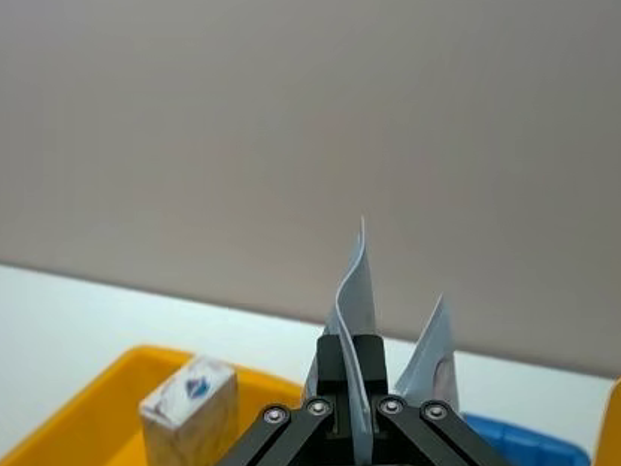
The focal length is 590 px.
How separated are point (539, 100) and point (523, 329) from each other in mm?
196

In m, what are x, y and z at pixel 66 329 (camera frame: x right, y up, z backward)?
(-0.266, -0.105, -0.639)

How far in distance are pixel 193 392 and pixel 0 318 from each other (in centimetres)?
42.0

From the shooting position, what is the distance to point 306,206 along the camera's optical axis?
523 mm

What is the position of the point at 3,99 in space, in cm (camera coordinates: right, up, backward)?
(-32.4, 14.1, -63.7)

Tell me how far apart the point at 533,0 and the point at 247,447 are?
0.35 m

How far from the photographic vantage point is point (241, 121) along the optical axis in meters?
0.51

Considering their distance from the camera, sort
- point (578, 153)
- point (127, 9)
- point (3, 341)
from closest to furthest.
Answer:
point (578, 153)
point (127, 9)
point (3, 341)

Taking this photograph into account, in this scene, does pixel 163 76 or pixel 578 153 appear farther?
pixel 163 76

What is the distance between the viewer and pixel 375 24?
0.42 metres

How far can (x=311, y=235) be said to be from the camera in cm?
53.7

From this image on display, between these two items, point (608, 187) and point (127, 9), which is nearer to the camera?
point (608, 187)

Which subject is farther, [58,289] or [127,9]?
[58,289]

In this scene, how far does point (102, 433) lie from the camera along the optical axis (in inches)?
17.19

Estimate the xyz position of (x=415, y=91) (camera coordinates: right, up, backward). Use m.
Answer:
(0.077, 0.102, -0.434)

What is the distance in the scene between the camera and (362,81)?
44.7 cm

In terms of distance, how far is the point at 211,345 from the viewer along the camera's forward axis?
1.919 feet

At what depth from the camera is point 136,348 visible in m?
0.46

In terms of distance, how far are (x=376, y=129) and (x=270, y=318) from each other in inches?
9.77

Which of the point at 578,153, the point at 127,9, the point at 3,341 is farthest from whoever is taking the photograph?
the point at 3,341

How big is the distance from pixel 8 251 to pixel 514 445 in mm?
691

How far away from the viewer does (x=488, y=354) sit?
0.52m

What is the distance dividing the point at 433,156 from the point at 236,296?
27.6 centimetres
